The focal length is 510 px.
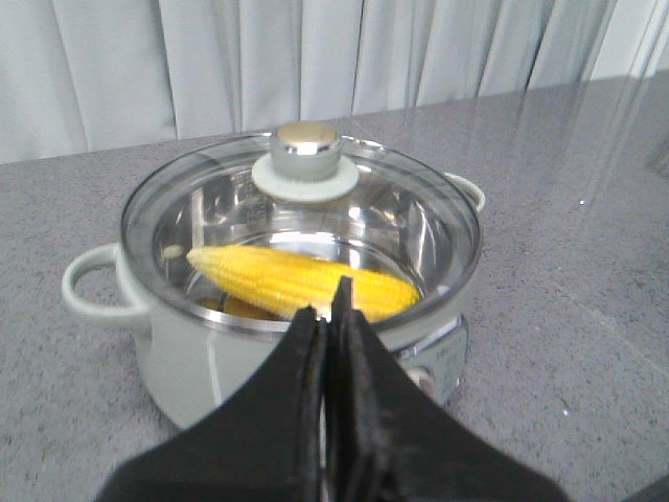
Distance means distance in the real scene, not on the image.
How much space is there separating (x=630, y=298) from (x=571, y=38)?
676 millimetres

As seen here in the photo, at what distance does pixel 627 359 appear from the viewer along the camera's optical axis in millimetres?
442

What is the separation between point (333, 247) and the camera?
0.463 metres

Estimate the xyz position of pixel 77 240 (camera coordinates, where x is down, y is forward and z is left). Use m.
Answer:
(0.013, 0.540, 0.269)

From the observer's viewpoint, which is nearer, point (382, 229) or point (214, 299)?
point (214, 299)

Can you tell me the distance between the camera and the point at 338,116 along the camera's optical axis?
33.68 inches

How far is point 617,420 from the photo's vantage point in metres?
0.389

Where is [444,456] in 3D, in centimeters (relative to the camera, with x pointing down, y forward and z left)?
(2.7, 6.1, -1.3)

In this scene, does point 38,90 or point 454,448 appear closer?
point 454,448

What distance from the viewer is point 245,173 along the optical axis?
1.395 ft

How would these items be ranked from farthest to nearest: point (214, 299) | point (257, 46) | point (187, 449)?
point (257, 46) → point (214, 299) → point (187, 449)

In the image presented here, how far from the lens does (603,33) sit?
3.401ft

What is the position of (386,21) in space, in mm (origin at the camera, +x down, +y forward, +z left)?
(-320, 800, -79)

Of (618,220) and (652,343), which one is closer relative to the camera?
(652,343)

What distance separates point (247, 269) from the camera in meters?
0.379

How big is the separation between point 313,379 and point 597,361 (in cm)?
41.9

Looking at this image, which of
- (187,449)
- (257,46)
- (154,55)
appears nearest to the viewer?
(187,449)

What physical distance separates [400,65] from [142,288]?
683mm

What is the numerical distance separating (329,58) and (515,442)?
1.986ft

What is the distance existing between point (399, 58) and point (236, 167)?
0.524 metres

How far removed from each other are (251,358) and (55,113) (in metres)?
0.546

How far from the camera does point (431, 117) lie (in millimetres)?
871

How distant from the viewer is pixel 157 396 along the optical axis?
33.6 cm
